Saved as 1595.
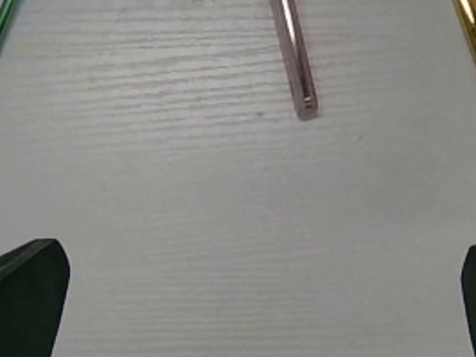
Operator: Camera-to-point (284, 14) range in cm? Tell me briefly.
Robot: 30.6 centimeters from the camera.
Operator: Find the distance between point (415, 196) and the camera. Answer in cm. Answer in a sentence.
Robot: Point (415, 196) sits about 29.6 centimeters away.
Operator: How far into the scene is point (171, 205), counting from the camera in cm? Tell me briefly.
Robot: 30.5 centimeters.
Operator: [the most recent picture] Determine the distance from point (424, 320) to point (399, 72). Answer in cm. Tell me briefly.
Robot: roughly 10.7 centimeters
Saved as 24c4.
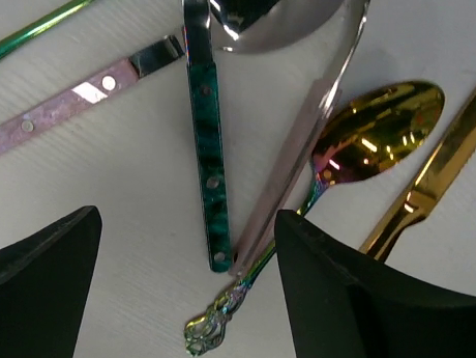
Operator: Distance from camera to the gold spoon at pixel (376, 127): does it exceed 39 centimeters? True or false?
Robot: False.
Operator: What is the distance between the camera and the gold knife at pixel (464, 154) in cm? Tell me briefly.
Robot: Around 21.1 centimeters.
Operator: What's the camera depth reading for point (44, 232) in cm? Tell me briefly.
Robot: 11.1 centimeters or so.
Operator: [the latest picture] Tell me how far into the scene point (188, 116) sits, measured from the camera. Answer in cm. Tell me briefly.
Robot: Approximately 19.4 centimeters.
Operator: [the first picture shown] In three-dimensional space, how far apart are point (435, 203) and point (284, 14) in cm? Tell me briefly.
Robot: ~10.5 centimeters
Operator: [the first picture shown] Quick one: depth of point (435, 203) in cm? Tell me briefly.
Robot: Maybe 29.5 centimeters.
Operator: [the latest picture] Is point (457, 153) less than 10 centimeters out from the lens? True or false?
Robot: False.
